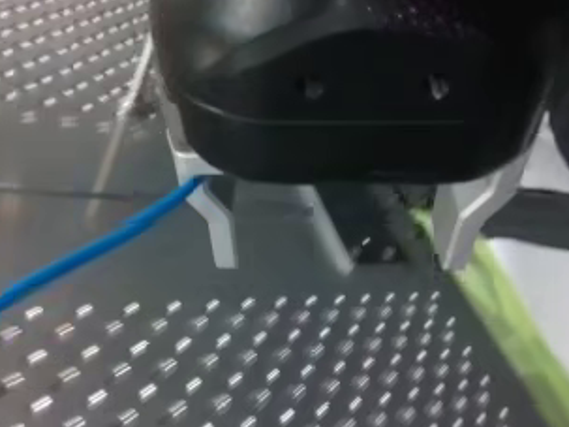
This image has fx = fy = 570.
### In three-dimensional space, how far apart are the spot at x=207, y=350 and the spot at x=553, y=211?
42.5 centimeters

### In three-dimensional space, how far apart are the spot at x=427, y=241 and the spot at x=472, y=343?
8.3 centimeters

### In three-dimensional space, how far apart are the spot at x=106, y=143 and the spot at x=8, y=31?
10.4 centimeters

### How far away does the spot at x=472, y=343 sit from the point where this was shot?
35.0 centimeters

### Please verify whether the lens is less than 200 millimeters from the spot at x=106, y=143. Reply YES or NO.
NO

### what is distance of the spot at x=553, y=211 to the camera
55.6 centimeters

